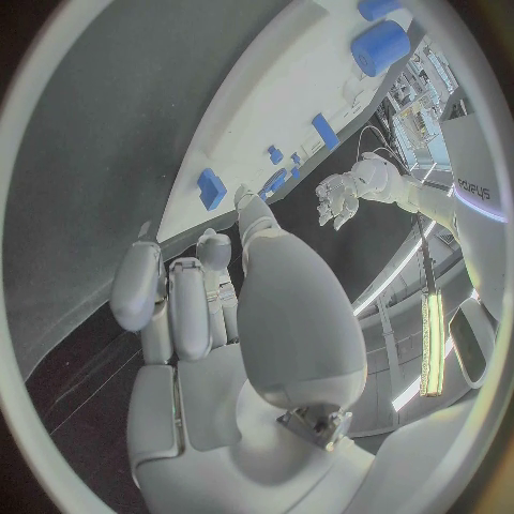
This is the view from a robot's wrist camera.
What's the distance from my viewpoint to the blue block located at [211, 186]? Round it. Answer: 11 centimetres from the camera.
